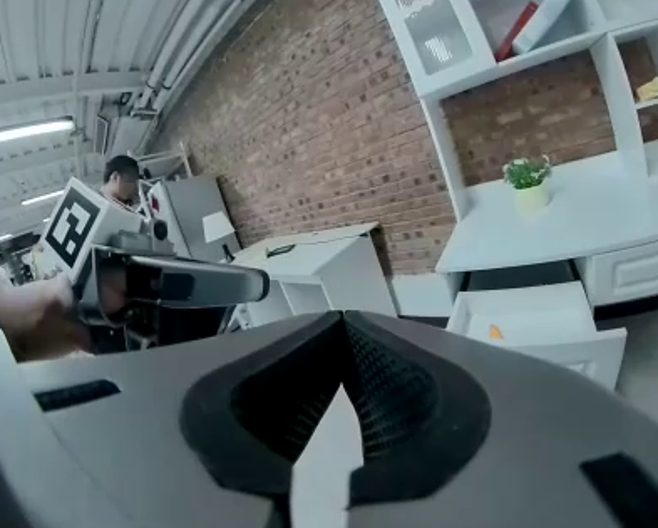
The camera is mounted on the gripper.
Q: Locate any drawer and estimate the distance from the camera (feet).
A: 538,317, 1.9 ft
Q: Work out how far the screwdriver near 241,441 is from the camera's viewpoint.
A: screwdriver not visible
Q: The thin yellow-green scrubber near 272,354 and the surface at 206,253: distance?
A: no thin yellow-green scrubber in view
